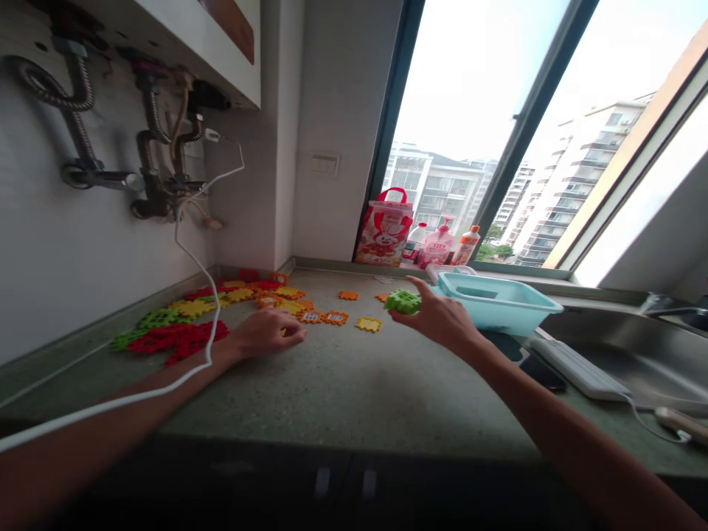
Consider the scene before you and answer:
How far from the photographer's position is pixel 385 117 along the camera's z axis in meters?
0.684

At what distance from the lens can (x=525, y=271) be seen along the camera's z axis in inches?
41.38

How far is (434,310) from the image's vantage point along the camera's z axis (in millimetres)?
346

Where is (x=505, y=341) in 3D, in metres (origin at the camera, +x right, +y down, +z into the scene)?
(0.390, 0.257, 0.594)

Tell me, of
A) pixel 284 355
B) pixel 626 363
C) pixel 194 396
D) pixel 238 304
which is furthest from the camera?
pixel 626 363

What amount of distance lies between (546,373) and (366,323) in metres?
0.353

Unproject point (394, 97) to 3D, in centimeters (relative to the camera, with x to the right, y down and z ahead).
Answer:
(12.0, -65.8, 66.5)

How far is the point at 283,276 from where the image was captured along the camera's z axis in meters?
0.655

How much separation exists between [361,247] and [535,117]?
727 millimetres

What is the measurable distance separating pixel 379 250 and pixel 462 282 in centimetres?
29.2

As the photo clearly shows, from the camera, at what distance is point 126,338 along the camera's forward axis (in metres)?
0.397

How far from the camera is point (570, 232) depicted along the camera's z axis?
1.017 m

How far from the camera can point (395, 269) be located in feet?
2.732

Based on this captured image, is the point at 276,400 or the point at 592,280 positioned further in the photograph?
the point at 592,280

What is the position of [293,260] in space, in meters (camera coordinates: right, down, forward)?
(-0.215, -0.024, 0.808)

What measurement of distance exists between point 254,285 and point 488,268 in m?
0.971

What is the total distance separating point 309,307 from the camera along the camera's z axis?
554 millimetres

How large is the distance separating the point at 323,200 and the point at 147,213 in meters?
0.434

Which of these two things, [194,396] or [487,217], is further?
[487,217]

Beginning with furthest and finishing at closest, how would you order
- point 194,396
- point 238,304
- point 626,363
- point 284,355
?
1. point 626,363
2. point 238,304
3. point 284,355
4. point 194,396

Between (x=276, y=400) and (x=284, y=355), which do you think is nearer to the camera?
(x=276, y=400)

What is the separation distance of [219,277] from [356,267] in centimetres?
43.8

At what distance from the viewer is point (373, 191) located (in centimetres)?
79.9
